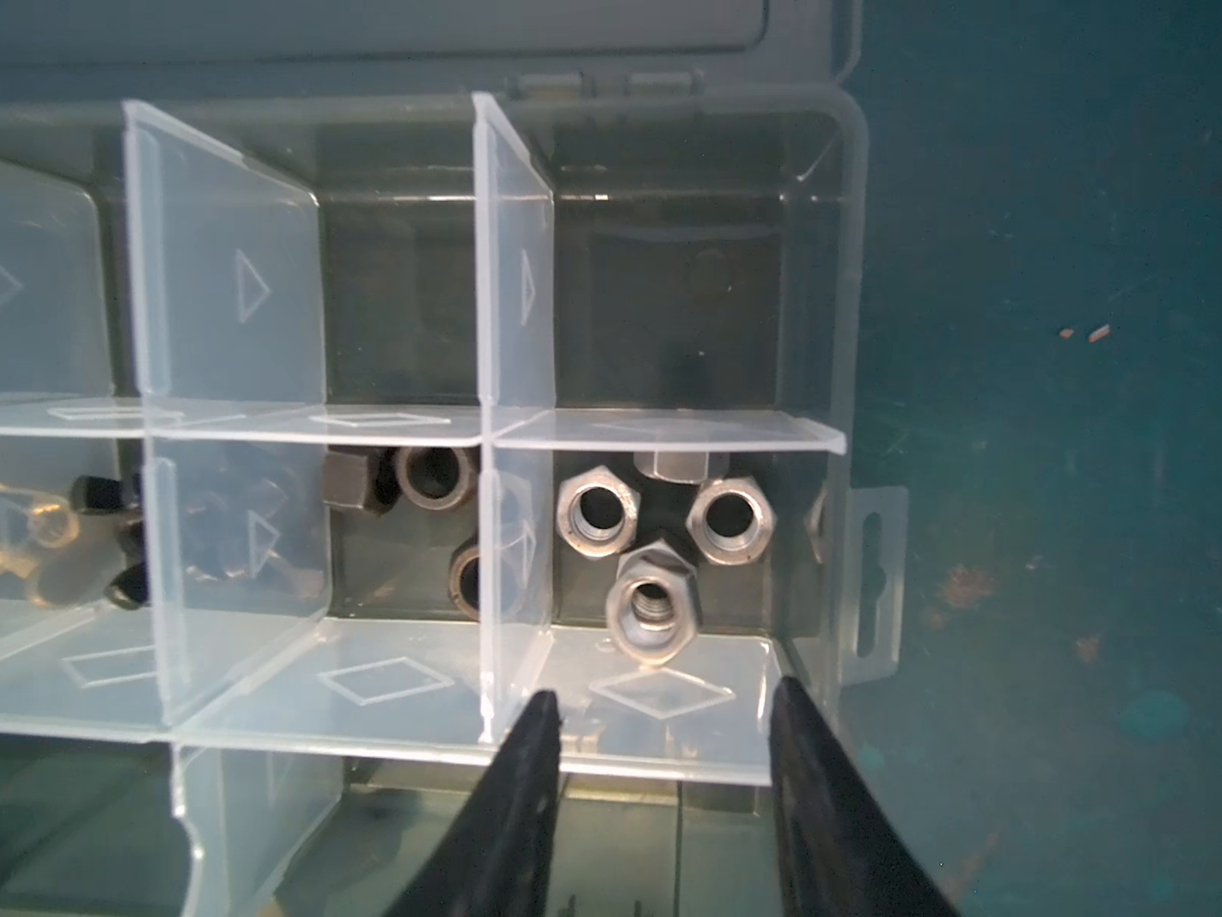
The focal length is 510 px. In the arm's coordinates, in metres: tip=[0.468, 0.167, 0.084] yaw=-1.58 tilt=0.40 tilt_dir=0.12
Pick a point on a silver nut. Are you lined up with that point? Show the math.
Silver nut: pixel (651, 606)
Going straight down, the gripper lands at: (668, 631)
Error right in the image ~ -0.005 m
Error up in the image ~ 0.004 m
Image right, in the arm's axes = (cos(yaw), sin(yaw)) = (cos(-1.58), sin(-1.58)) = (-0.009, -1.000)
Image up, in the arm's axes = (-sin(yaw), cos(yaw)) = (1.000, -0.009)
Move = error right * image right + error up * image up = -0.005 * (-0.009, -1.000) + 0.004 * (1.000, -0.009) = (0.004, 0.005) m
Target = tip + move = (0.468, 0.167) + (0.004, 0.005) = (0.472, 0.172) m
Length of the move = sqrt(0.004**2 + 0.005**2) = 0.006 m
Lined up (within 0.02 m)? 0.006 < 0.02, so yes
